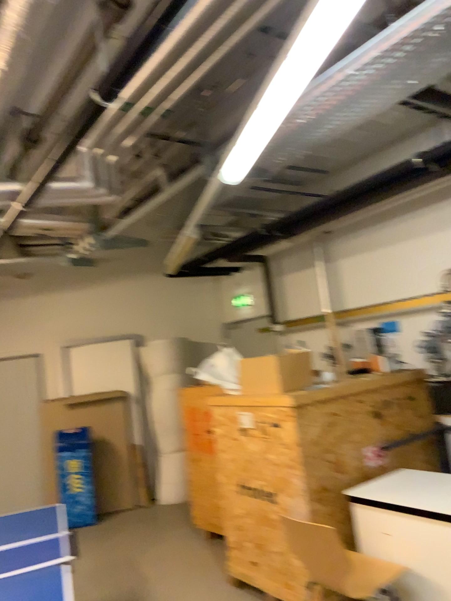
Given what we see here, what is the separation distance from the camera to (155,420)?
495 cm

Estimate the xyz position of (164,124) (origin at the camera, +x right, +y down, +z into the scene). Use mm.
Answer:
(-428, -1211, 3568)

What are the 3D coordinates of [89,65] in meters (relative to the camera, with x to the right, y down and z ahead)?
(-0.80, -1.34, 2.94)

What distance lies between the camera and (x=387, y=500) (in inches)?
104

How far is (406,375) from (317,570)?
5.42 feet

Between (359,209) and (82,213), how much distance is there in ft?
7.81

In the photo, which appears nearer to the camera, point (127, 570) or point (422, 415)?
point (422, 415)

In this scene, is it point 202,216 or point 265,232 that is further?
point 265,232

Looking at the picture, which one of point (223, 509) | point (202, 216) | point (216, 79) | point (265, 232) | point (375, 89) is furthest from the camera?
point (265, 232)

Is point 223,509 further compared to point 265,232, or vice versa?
point 265,232

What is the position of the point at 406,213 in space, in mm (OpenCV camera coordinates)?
(1654, -731, 4543)

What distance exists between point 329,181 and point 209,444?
2.21 meters

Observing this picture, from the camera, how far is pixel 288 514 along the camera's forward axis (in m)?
3.26

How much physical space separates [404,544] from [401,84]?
94.6 inches

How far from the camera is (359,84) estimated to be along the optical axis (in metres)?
2.53

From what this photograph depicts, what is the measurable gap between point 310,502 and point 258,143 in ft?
7.46

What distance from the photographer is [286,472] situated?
3.31 m

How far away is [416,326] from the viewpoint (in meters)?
4.65

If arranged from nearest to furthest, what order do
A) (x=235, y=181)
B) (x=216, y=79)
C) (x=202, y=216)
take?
(x=216, y=79), (x=235, y=181), (x=202, y=216)

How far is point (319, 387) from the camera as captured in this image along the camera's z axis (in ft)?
11.1

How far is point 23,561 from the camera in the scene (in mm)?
2455

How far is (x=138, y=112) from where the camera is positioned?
3.59 metres

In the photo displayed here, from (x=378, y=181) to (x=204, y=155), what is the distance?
1.57 m
